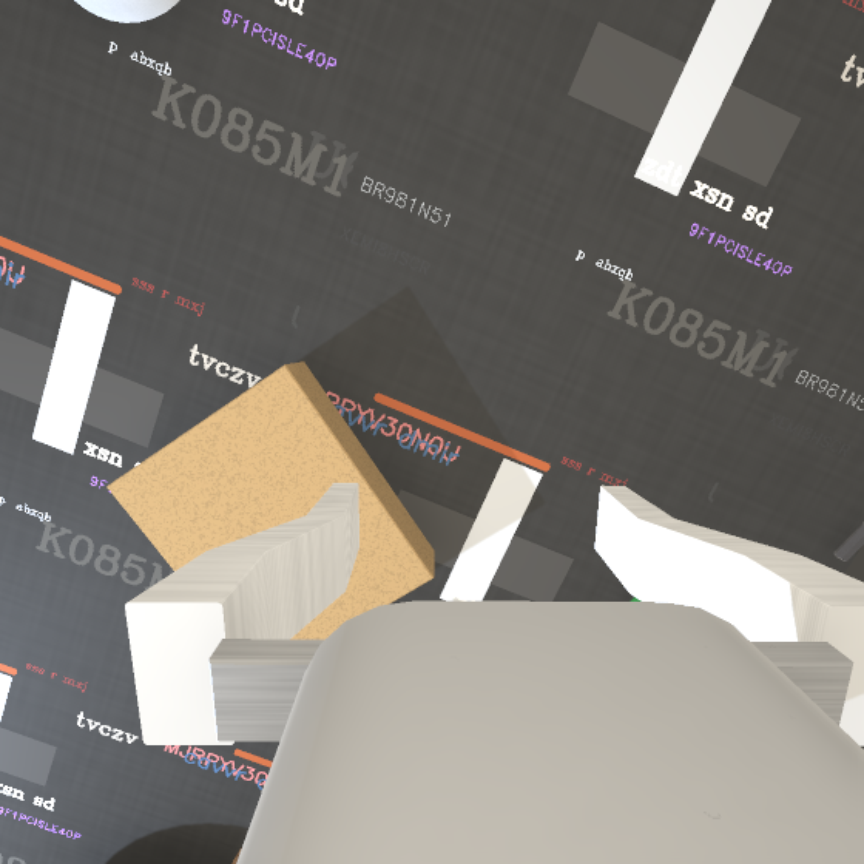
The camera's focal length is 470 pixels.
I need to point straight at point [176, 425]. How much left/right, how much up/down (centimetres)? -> To line the gripper up with point [176, 425], it should move 17.7 cm left and 0.1 cm up.
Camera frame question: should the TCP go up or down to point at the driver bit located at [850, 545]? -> In the camera picture, the jaws need to travel toward the driver bit located at [850, 545] by going down.
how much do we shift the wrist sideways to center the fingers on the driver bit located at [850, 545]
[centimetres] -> The lateral shift required before the jaws line up with the driver bit located at [850, 545] is 25.5 cm right.
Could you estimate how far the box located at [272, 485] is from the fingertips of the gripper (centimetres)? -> The straight-line distance between the gripper tips and the box located at [272, 485] is 15.6 cm.
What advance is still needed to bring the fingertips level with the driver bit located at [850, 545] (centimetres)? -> In the gripper's forward direction, the gap from the tips to the driver bit located at [850, 545] measures 13.2 cm.
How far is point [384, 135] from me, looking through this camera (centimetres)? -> The depth of point [384, 135] is 26.4 cm.
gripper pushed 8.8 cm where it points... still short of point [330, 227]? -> Yes.
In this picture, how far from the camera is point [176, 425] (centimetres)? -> The z-distance from the camera to point [176, 425] is 29.8 cm.
